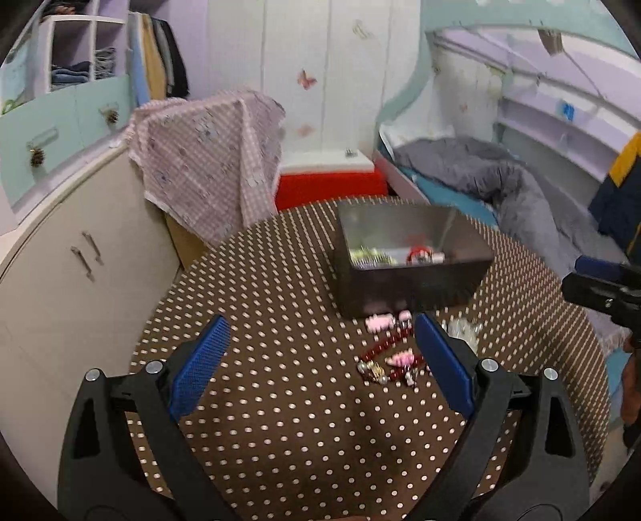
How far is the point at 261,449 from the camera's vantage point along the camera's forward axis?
0.124 metres

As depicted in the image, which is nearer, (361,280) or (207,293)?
(361,280)

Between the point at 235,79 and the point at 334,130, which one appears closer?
the point at 235,79

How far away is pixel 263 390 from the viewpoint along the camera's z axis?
6.38 inches

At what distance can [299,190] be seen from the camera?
137.9cm

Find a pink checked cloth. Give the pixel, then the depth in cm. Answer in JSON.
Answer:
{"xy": [208, 160], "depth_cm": 81.1}

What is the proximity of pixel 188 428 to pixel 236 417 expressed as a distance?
0.041 meters

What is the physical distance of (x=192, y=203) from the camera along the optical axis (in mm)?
895

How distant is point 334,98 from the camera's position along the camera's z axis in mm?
1385

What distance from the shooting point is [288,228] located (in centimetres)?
32.7

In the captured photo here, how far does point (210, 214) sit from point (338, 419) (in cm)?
94.6

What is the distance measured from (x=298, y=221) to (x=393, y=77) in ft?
5.133

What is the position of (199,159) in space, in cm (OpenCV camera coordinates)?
(-45.8, -33.2, 80.2)

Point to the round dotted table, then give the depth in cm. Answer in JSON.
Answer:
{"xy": [281, 421], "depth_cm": 14.4}

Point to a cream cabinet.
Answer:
[60,280]

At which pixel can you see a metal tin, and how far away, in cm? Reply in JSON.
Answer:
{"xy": [409, 276], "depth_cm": 18.7}

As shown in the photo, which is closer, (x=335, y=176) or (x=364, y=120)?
(x=335, y=176)

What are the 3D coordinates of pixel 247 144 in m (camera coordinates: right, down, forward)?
(-0.258, -0.361, 0.784)

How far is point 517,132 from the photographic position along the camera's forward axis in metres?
1.386

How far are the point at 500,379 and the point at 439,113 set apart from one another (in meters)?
1.964

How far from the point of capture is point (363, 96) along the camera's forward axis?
1398 millimetres
